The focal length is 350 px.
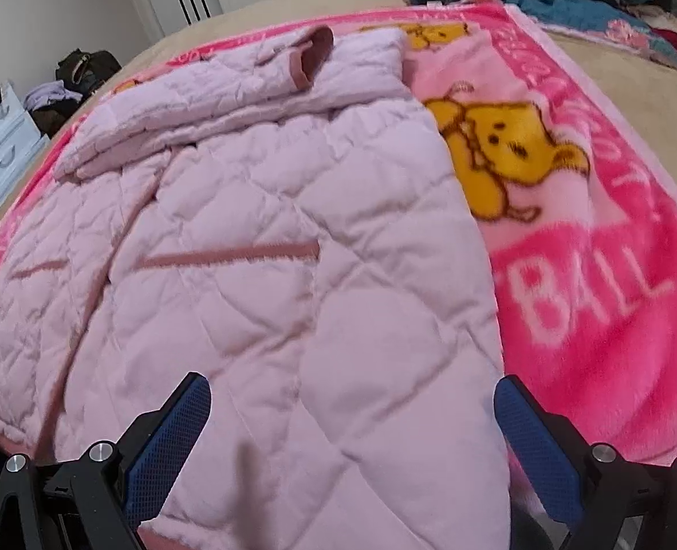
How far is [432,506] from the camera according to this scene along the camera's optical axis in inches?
3.59

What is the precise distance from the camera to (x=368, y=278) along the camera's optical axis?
178 millimetres

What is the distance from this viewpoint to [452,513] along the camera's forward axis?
0.088 metres

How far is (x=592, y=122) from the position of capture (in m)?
0.269

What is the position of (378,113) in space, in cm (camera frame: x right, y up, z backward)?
(3.4, 14.2, -28.4)

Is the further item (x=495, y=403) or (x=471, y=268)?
(x=471, y=268)

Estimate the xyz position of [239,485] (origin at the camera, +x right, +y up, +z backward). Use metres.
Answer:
(-0.043, -0.090, -0.128)

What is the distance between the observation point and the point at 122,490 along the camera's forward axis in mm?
57

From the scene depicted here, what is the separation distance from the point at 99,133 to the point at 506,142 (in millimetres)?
468

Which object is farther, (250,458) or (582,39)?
(582,39)

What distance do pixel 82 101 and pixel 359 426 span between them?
7.115 feet

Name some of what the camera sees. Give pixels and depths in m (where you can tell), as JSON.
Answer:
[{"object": "beige sheet", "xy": [669, 132]}, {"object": "blanket", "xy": [612, 305], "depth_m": 0.155}]

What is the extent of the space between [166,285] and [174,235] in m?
0.050

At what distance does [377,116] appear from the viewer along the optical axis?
0.279m

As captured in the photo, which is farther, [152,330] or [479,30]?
[479,30]

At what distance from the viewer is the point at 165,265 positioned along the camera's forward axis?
0.728 feet

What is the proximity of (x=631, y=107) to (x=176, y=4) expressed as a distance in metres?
3.676

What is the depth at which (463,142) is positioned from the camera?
0.281 m
